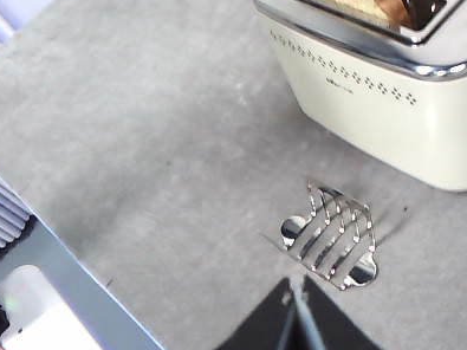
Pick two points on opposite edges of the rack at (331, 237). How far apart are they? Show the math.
True span: about 8.5 cm
Edges: (313, 272), (360, 202)
Apparent span = sqrt((360 - 313)^2 + (272 - 202)^2) = 84 px
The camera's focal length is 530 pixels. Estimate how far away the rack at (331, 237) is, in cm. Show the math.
Depth = focal length * true span / apparent span = 530 * 8.5 / 84 = 53.6 cm
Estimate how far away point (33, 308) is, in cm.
59.1
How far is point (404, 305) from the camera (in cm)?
47.4
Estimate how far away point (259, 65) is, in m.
0.692
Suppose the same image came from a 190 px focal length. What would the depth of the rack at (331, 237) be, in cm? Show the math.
Depth = focal length * true span / apparent span = 190 * 8.5 / 84 = 19.2 cm
